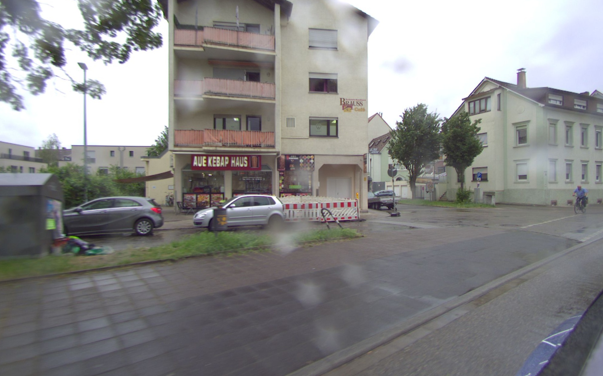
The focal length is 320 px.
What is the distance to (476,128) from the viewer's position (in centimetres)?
3345

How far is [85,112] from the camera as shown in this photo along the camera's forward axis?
570 inches

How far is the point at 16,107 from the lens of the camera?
6.32m

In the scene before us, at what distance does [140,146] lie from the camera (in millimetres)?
60197

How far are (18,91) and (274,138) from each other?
14.0 meters

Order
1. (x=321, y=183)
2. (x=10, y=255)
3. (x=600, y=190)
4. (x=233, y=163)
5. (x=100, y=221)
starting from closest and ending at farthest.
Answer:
1. (x=10, y=255)
2. (x=100, y=221)
3. (x=233, y=163)
4. (x=321, y=183)
5. (x=600, y=190)

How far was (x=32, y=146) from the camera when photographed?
61.4 metres

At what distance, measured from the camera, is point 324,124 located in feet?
79.4

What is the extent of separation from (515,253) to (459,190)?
27.6ft

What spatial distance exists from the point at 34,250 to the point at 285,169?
1475 centimetres

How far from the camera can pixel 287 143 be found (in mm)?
19993

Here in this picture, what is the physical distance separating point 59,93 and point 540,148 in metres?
35.2

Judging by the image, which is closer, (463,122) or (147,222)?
(147,222)

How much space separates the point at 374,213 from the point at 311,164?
4943 millimetres

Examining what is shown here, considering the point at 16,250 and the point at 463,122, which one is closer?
the point at 16,250

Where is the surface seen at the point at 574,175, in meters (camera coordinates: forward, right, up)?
(30.64, 26.23, 1.13)

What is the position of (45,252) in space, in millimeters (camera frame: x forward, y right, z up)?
(6372, -5191, -1259)

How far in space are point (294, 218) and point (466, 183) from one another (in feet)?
92.3

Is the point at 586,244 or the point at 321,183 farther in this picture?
the point at 321,183

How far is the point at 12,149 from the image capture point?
2215 inches

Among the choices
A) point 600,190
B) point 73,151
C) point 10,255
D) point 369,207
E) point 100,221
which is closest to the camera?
point 10,255

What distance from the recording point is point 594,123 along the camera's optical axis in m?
31.7

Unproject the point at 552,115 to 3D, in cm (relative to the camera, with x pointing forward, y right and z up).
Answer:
(2896, 2288, 638)
